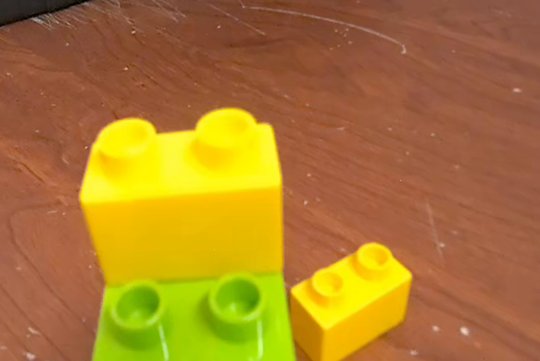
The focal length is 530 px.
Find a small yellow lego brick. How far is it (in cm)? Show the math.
Location: (350, 301)
Opposite edges: (329, 267), (372, 339)
Apparent size = sqrt((372 - 329)**2 + (339 - 267)**2) = 84 px
Real size ~ 2.4 cm
Depth = focal length * real size / apparent size = 530 * 2.4 / 84 = 15.1 cm
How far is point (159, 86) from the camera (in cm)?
28.1
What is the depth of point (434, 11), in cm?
31.2
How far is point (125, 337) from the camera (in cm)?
9.9
